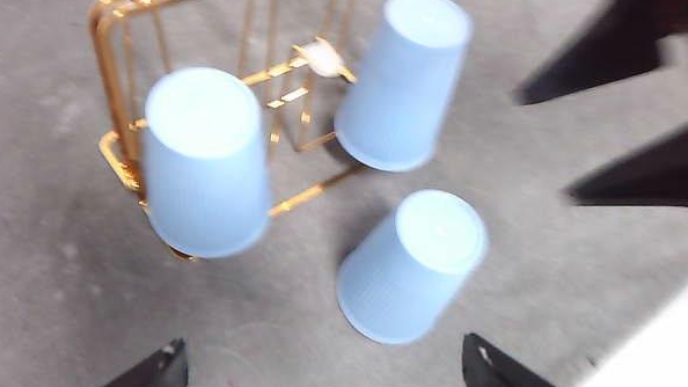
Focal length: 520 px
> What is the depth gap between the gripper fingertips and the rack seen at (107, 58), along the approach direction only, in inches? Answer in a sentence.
Along the tool axis, the rack seen at (107, 58) sits beyond the tool tip by 7.5 inches.
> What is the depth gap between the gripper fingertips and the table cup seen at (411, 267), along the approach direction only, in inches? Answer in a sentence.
Along the tool axis, the table cup seen at (411, 267) sits beyond the tool tip by 6.8 inches.
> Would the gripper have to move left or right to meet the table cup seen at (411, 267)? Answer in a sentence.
Relative to my fingers, the table cup seen at (411, 267) is on my right.
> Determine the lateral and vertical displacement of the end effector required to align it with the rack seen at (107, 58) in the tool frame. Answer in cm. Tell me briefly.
Shift 11.7 centimetres to the left and 5.6 centimetres up.
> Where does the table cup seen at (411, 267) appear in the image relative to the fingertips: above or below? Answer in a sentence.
The table cup seen at (411, 267) appears above the fingertips in the image.
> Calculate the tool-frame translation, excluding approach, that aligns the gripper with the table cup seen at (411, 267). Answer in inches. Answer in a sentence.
Move the gripper 1.9 inches to the right and 2.3 inches down.
